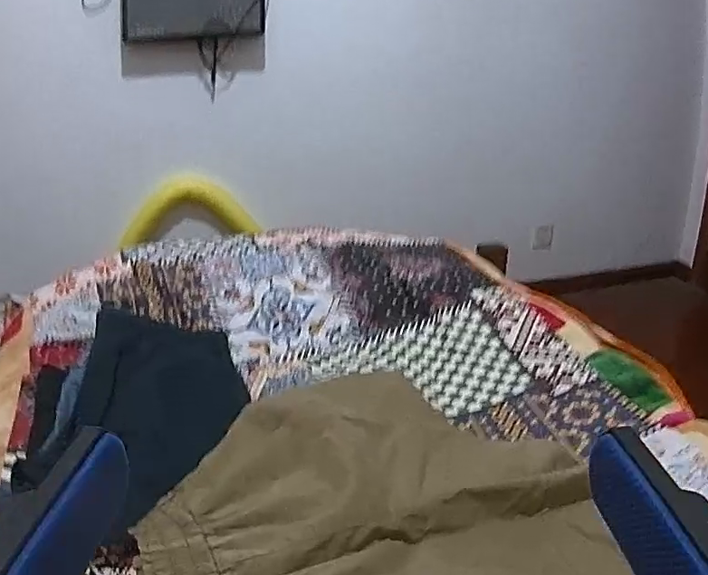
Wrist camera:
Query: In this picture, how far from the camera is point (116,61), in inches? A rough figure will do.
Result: 54
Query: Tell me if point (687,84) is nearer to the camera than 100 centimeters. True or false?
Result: False.
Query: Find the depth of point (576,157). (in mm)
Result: 1943
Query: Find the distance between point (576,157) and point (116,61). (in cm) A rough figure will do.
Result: 162
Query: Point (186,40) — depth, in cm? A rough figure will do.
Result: 141
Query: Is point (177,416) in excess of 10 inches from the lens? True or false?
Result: True.
